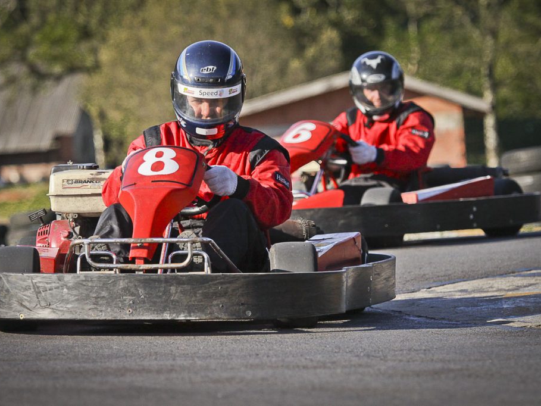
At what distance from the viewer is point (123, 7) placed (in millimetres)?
71618

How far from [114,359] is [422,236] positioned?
15.6m

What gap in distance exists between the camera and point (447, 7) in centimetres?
5735

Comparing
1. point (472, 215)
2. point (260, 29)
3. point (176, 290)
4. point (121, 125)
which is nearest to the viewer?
point (176, 290)

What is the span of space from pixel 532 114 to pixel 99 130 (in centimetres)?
2012

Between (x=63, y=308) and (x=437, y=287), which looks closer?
(x=63, y=308)

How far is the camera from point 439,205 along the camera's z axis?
16861 mm

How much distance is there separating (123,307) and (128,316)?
1.6 inches

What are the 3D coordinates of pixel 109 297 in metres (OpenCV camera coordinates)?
(-0.64, 0.38, 8.01)

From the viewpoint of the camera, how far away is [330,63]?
67.6m

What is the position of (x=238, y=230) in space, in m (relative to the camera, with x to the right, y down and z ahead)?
(-0.15, 0.12, 9.09)

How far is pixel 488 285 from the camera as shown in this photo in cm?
1222

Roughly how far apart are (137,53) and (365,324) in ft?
177

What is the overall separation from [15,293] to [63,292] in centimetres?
26

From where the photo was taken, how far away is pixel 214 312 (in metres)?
8.08

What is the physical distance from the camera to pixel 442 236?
22128mm

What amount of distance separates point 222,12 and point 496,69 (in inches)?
492

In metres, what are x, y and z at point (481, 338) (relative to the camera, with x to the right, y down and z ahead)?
(0.84, 0.54, 8.01)

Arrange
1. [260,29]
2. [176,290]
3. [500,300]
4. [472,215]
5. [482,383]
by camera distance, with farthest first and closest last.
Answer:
[260,29], [472,215], [500,300], [176,290], [482,383]

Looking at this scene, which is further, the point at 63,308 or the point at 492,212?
the point at 492,212

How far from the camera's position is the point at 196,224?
9656 millimetres

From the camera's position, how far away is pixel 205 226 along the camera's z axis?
910 cm

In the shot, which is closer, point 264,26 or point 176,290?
point 176,290
